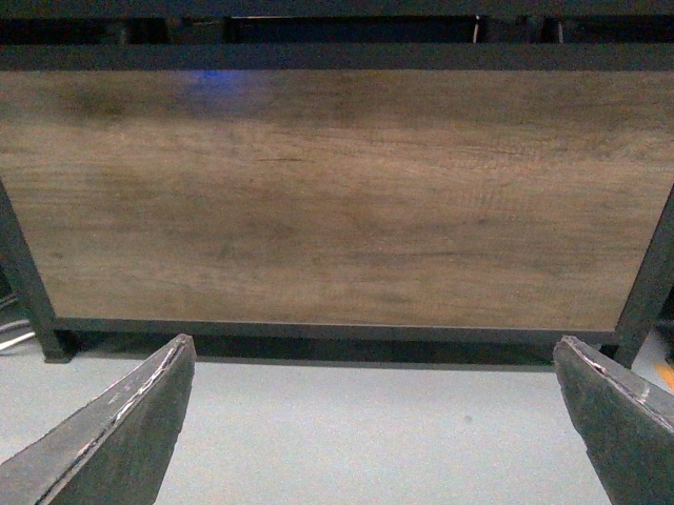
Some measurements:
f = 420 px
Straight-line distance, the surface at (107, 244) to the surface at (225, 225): 19.6 cm.
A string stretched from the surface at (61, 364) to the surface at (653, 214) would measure 102.3 cm.
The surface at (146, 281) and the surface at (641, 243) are 76.8 cm apart.
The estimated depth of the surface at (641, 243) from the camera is 61.3 cm.
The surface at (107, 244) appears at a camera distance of 65.3 cm.
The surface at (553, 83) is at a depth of 50.6 cm.
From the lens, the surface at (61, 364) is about 78.5 cm away.
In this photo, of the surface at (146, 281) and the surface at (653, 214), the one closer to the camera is the surface at (653, 214).
